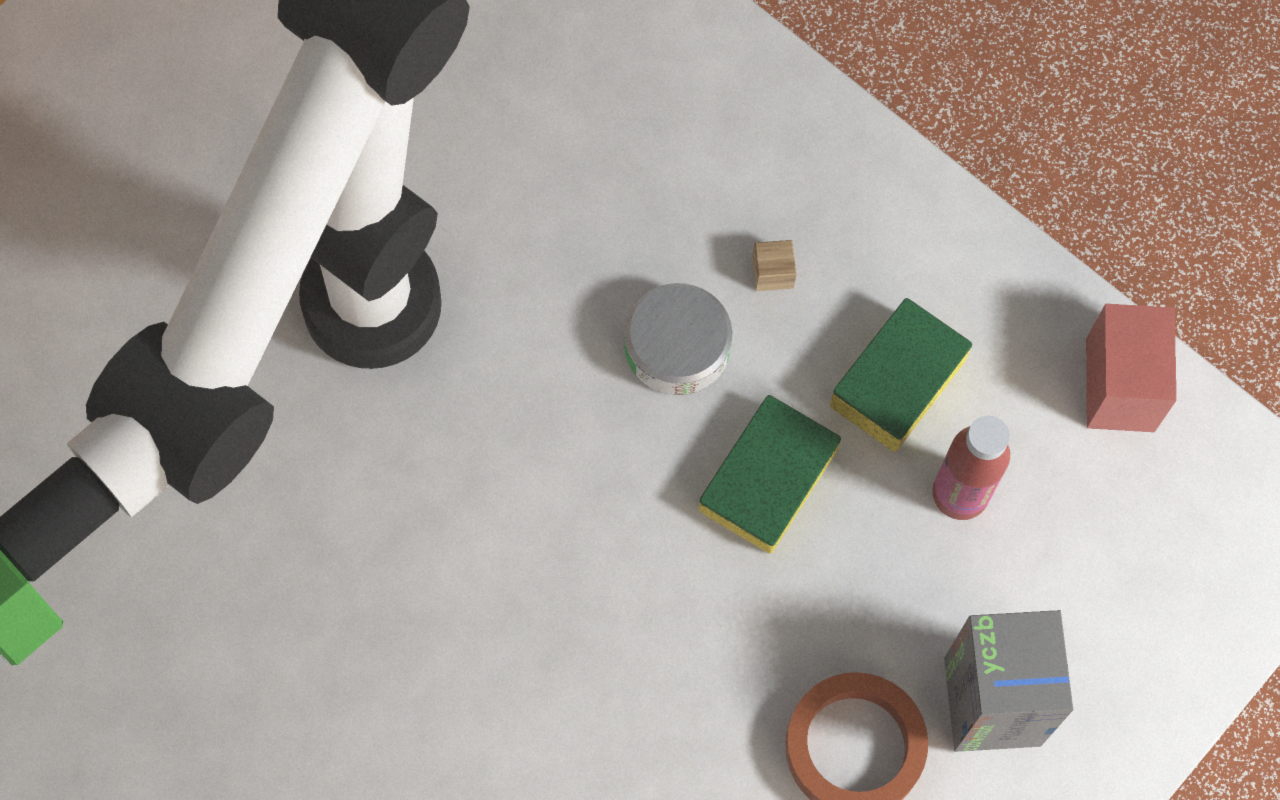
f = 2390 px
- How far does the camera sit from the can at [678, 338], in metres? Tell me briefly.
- Approximately 1.88m.
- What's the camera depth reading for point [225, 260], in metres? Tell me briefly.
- Around 1.56m.
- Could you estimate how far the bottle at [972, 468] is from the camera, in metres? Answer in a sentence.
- Its depth is about 1.77m.
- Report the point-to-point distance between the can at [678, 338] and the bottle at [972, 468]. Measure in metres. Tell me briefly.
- Best guess: 0.26m.
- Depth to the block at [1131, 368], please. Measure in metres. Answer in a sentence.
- The block at [1131, 368] sits about 1.84m away.
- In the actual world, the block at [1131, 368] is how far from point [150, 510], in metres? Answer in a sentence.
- That's roughly 0.77m.
